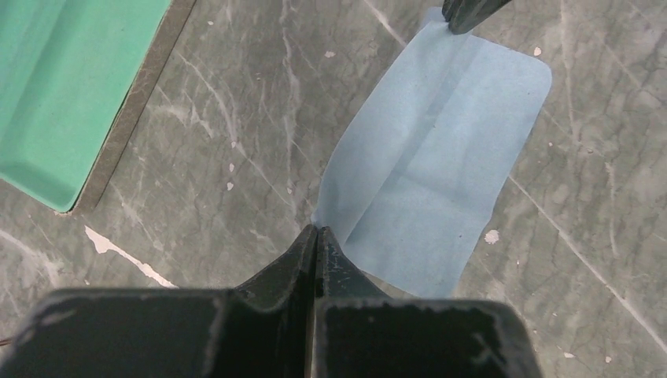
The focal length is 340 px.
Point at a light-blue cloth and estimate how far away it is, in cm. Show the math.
Position in the image: (427, 151)
Endpoints: (355, 117), (499, 189)
Span in pixels = sqrt((499 - 355)^2 + (189 - 117)^2) = 161 px
True span ≈ 8.3 cm
Distance from the camera = focal length * true span / span in pixels = 340 * 8.3 / 161 = 17.5 cm
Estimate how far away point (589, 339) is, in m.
0.167
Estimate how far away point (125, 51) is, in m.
0.205
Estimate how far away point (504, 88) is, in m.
0.175
